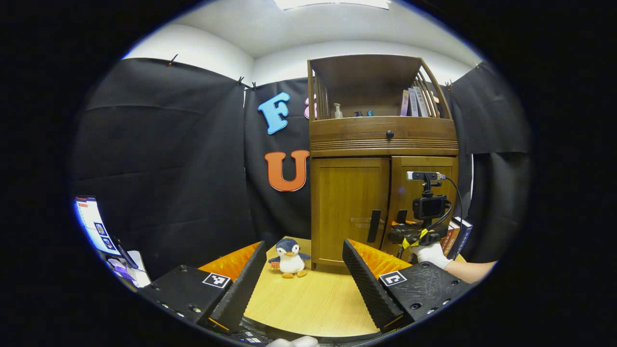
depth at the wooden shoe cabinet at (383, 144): 43.3cm
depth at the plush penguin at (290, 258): 55.4cm
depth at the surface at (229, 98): 87.0cm
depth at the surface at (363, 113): 75.3cm
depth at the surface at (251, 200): 104.6cm
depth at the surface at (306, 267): 61.1cm
